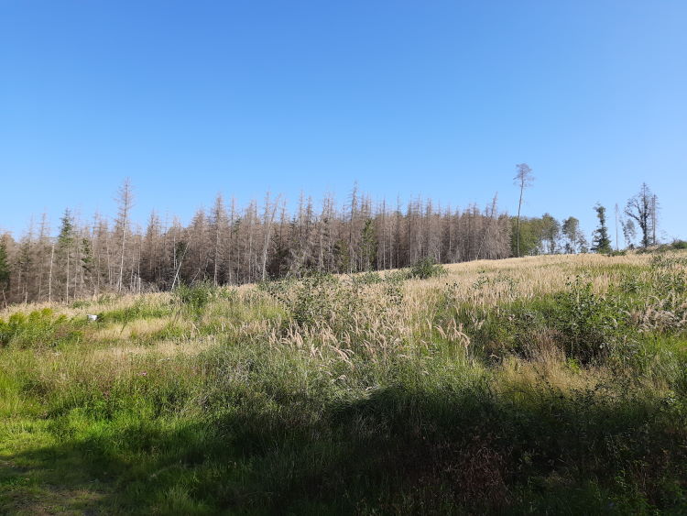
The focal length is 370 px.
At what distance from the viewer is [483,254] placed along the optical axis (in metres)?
78.8

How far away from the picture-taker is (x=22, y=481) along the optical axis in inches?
135

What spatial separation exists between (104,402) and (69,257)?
2138 inches

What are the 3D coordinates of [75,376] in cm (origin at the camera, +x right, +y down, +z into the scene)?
(-420, 185, 587)

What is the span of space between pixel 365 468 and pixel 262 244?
62.6m

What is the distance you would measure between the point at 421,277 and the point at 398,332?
13.0 m

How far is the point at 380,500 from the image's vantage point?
280 centimetres

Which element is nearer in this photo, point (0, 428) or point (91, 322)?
point (0, 428)

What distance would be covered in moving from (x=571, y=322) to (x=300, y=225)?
62.1m

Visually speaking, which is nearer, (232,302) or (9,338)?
(9,338)

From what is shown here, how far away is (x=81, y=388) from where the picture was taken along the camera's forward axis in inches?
219

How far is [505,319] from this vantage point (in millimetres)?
7242

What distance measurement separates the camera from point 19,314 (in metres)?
9.42

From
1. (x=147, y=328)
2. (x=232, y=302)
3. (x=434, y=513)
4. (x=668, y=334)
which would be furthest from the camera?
(x=232, y=302)

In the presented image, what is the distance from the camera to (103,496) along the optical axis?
3312 mm

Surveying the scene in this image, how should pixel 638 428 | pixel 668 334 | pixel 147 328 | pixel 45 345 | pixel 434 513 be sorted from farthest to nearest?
pixel 147 328, pixel 45 345, pixel 668 334, pixel 638 428, pixel 434 513

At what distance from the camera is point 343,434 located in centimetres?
405

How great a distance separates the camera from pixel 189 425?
4.49 m

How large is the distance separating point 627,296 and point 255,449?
8.15m

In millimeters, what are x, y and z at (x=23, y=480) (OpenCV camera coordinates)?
(-2950, 2051, 3447)

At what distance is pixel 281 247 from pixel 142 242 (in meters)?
31.2

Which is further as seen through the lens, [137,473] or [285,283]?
[285,283]

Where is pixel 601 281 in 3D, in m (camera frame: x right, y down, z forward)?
(6.85, 0.63, 9.94)
